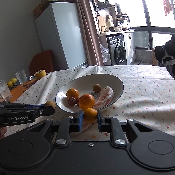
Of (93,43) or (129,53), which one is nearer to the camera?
(93,43)

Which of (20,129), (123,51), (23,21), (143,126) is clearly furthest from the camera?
(123,51)

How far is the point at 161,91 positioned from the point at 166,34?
2.65m

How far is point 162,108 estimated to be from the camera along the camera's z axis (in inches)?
7.78

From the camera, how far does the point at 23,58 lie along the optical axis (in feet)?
3.90

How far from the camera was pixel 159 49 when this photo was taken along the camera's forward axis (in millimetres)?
872

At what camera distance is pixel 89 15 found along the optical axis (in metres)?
1.11

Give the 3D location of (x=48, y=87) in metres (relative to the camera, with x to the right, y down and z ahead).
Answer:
(-0.184, 0.001, 0.451)

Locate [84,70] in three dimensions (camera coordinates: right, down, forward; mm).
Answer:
(-15, -94, 543)

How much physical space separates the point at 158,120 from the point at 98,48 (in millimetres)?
1314

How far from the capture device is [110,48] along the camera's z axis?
161.1 cm

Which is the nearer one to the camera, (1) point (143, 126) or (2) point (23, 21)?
(1) point (143, 126)

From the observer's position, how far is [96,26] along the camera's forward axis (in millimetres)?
1274

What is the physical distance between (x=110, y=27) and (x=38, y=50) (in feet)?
5.27

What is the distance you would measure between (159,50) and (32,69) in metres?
1.64

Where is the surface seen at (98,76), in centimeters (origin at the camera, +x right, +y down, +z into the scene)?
(4.1, -4.3, 37.4)

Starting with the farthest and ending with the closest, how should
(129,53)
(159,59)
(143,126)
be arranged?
(129,53) > (159,59) > (143,126)

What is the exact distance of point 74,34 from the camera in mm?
1113

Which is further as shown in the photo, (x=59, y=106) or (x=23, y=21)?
(x=23, y=21)

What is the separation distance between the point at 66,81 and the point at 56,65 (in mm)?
871

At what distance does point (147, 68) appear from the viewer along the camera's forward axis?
16.72 inches

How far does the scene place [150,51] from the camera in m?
2.11

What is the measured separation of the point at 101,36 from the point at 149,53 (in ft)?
5.04
